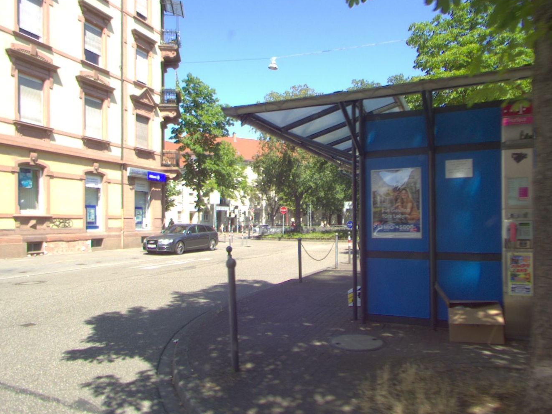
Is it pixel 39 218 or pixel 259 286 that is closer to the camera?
pixel 259 286

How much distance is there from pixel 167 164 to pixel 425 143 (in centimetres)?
2191

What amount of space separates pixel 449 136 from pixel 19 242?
17572mm

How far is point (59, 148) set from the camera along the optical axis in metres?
18.8

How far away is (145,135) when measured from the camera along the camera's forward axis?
2422 centimetres

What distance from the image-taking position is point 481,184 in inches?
197

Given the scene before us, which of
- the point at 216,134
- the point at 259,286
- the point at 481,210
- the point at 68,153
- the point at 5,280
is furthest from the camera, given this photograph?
the point at 216,134

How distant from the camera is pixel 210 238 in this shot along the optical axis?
2179 centimetres

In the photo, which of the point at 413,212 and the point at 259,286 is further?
the point at 259,286

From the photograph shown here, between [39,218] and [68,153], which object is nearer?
[39,218]

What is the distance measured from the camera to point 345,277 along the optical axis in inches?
406

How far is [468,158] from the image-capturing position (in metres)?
5.04

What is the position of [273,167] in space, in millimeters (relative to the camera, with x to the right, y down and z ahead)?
(-214, -3447, 37427)

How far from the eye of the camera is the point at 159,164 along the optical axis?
82.0 ft

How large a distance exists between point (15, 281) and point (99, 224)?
11100 mm

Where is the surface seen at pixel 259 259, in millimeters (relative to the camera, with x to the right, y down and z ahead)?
(-657, 2011, 16389)

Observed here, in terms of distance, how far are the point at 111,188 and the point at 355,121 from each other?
1888cm

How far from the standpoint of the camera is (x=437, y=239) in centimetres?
507

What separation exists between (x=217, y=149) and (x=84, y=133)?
10.5 metres

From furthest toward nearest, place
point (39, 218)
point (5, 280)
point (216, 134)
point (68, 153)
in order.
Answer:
point (216, 134), point (68, 153), point (39, 218), point (5, 280)

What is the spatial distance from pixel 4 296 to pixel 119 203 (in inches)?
576

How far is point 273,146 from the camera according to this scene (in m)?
33.4

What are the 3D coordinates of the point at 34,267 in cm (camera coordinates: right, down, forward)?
(-825, 199, 1382)
